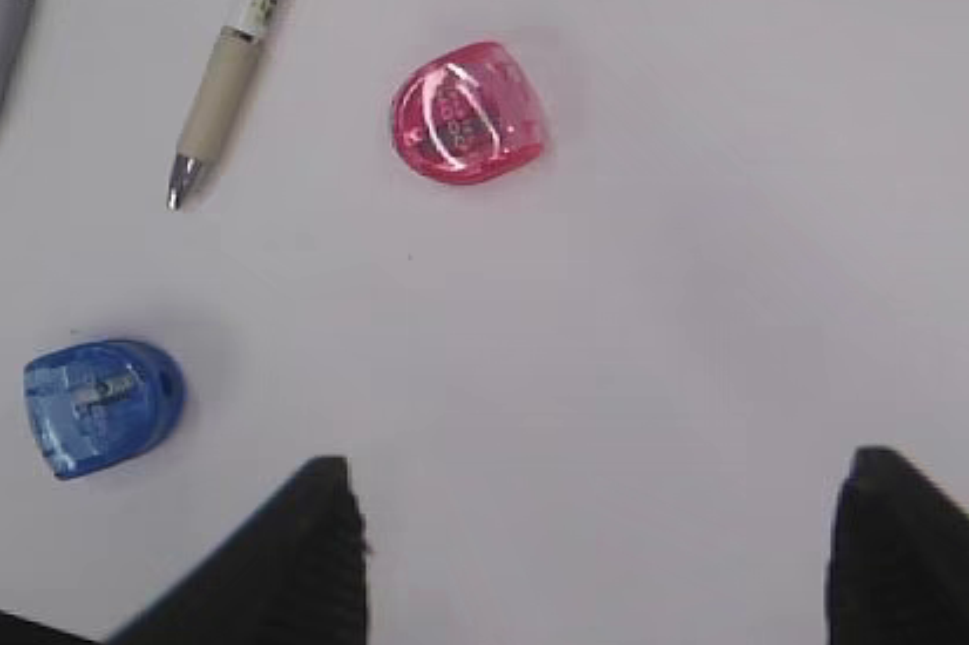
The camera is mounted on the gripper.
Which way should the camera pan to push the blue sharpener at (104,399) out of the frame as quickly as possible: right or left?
Right
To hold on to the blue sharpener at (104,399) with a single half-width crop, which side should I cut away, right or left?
Right
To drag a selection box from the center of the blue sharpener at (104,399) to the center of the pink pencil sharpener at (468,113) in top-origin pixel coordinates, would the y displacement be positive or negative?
Negative
